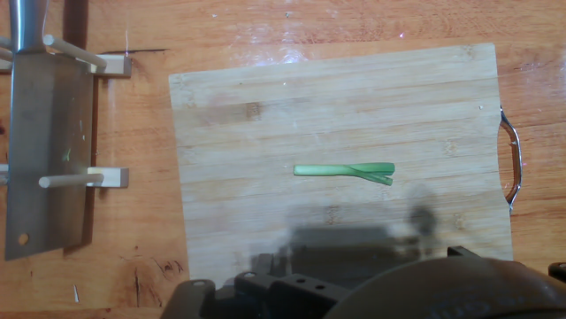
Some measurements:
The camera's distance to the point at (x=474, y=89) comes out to 406 millimetres.
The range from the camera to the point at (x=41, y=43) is 342 millimetres.
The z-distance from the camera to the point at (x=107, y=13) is 423 millimetres.
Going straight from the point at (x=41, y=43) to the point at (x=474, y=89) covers 405 millimetres.
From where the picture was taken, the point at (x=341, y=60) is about 407 millimetres away.
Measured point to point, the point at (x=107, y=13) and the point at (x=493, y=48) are 399 millimetres apart.
